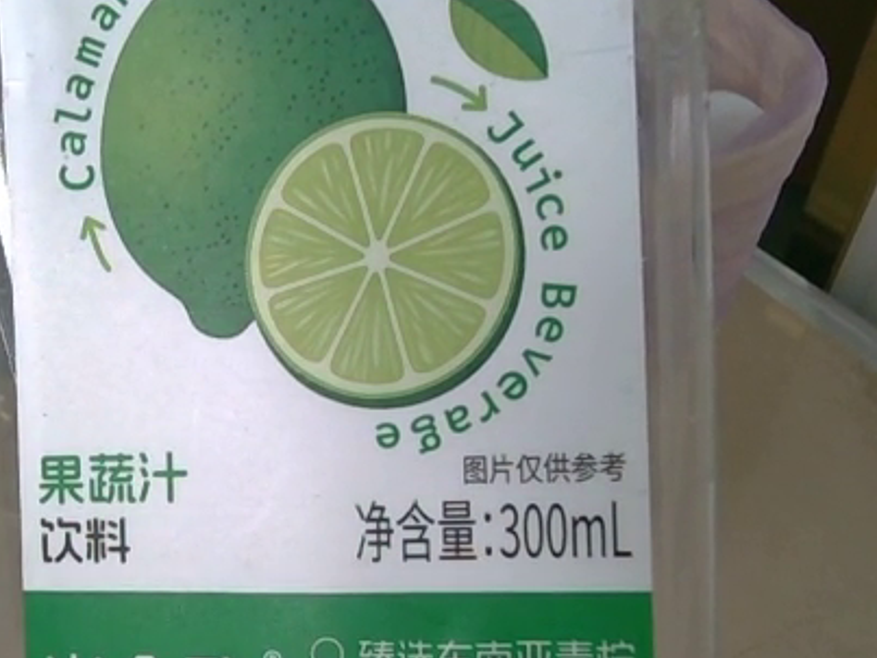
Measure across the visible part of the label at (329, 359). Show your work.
Physical size ~ 5.0 cm
Edge pixels: (18, 369), (642, 350)
Size in the image = sqrt((642 - 18)**2 + (369 - 350)**2) = 624 px
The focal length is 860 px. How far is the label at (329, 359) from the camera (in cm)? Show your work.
Depth = focal length * physical size / size in the image = 860 * 5.0 / 624 = 6.9 cm
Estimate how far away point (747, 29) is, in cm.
33.8
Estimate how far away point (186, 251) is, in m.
0.069
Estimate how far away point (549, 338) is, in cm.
6.7
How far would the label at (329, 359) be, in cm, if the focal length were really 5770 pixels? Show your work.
Depth = focal length * physical size / size in the image = 5770 * 5.0 / 624 = 46.2 cm
